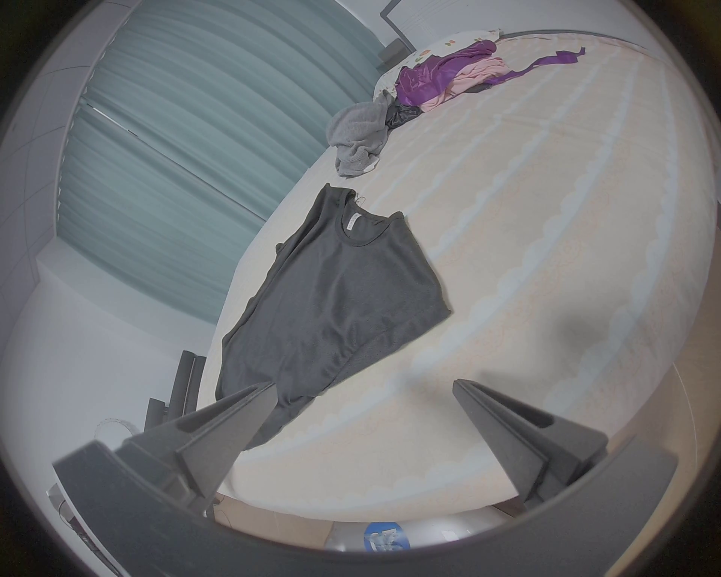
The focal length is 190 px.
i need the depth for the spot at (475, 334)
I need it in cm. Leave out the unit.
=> 11.9
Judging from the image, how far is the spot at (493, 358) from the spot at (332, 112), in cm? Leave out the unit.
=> 167.9
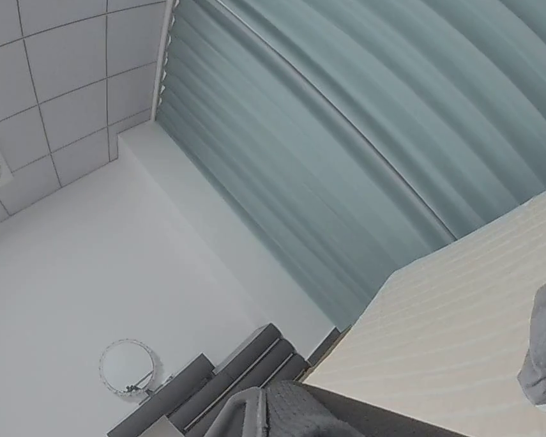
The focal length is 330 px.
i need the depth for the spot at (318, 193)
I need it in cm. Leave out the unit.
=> 232.5
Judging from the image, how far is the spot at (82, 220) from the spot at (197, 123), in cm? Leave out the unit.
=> 149.4
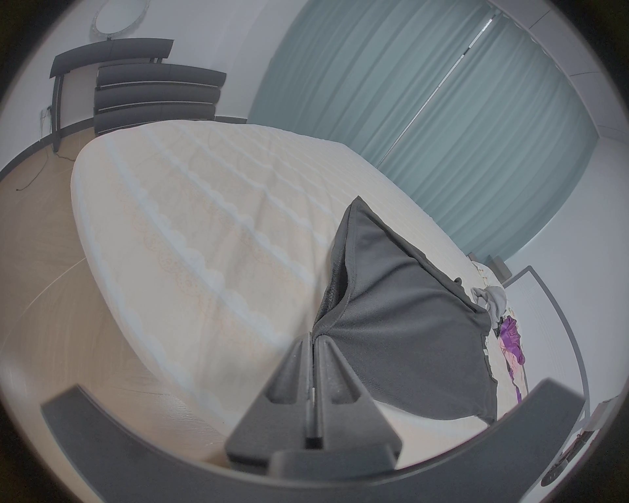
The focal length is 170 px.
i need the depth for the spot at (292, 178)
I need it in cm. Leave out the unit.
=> 32.4
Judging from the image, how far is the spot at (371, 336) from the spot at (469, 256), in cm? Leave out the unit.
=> 196.7
